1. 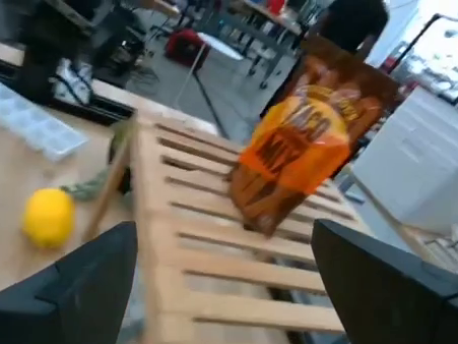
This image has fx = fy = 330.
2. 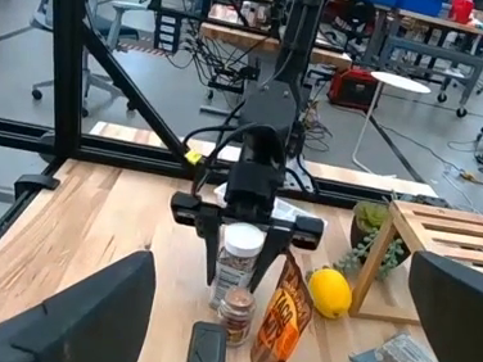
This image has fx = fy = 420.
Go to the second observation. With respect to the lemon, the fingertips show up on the left side of the frame.
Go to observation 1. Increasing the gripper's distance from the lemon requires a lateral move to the right.
